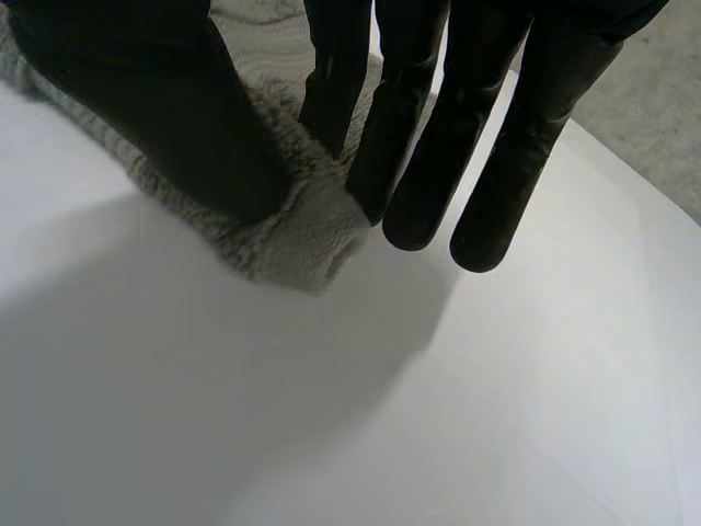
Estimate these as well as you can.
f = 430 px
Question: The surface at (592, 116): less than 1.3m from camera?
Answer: yes

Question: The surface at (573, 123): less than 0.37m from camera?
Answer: no

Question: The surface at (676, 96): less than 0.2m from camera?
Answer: no

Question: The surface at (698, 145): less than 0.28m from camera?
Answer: no

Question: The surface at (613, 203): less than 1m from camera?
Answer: yes

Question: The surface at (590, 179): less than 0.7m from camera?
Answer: yes

